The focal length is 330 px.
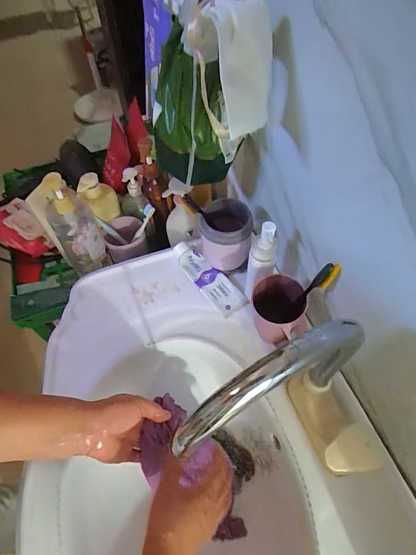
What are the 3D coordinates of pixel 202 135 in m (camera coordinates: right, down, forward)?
(-0.007, -0.199, 0.457)

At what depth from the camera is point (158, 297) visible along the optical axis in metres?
0.59

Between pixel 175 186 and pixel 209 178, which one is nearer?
pixel 209 178

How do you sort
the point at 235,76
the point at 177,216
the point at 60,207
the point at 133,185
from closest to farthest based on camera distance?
the point at 235,76, the point at 60,207, the point at 177,216, the point at 133,185

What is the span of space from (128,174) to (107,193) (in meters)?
0.06

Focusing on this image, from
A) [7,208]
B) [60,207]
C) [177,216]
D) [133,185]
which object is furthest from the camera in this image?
[7,208]

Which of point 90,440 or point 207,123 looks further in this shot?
point 207,123

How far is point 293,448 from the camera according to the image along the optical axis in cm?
45.3

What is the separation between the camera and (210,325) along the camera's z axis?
567 mm

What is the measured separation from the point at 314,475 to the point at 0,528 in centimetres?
59.1

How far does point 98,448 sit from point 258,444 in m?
0.29

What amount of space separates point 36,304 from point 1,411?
0.38m

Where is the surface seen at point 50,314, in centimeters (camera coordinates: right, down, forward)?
(-32.3, 7.5, 67.1)

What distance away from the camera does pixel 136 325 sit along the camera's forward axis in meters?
0.57

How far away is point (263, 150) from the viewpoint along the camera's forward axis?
1.646ft

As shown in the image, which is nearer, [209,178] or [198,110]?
[198,110]

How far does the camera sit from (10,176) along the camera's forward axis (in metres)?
0.93

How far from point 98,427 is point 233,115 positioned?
0.37 m

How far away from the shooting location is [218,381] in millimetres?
582

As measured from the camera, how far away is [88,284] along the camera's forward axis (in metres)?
0.59

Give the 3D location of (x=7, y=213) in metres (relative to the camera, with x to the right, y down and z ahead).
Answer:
(-0.496, -0.159, 0.808)

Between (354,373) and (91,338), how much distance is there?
0.41m

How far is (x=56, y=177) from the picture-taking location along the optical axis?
22.21 inches
